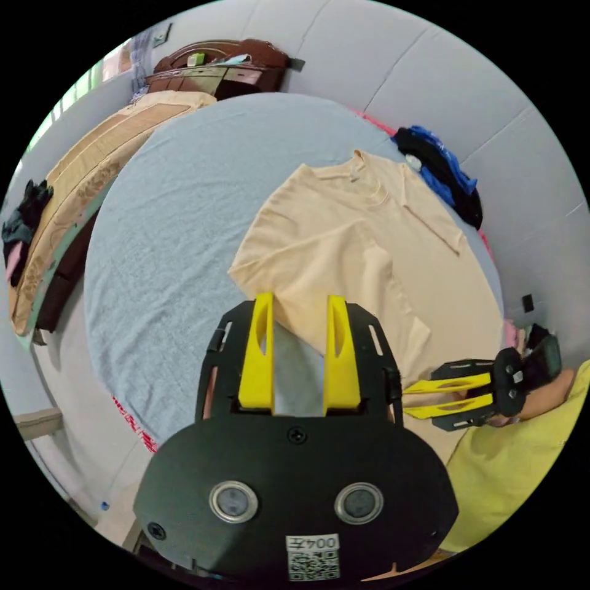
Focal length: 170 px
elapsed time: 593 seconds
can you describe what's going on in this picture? a fisheye view of a bedroom where two black grippers with yellow fingers are at a cream t-shirt laid out on a bed with a grey-blue cover.
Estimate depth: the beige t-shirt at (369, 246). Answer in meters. 0.275 m
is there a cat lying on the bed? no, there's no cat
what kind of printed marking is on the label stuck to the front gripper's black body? a qr code with some text above it
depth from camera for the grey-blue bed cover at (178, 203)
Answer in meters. 0.212 m
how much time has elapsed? 593 seconds
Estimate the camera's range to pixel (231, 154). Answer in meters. 0.258 m
